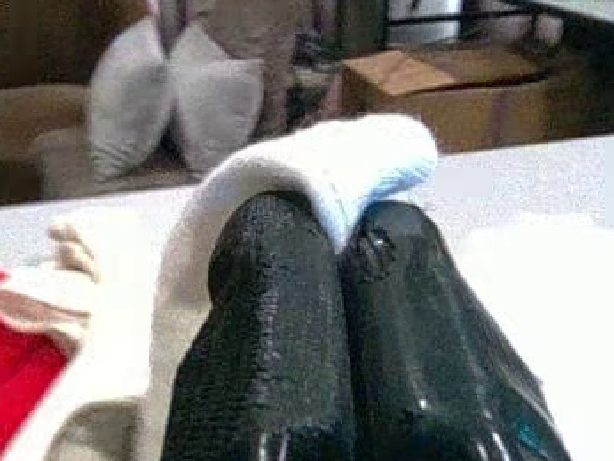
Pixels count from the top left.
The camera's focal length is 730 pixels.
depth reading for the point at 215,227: 3.9in
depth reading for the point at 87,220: 16.9in
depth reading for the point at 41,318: 13.5in
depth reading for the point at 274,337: 2.5in
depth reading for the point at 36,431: 10.3in
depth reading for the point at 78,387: 11.0in
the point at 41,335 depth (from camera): 13.7in
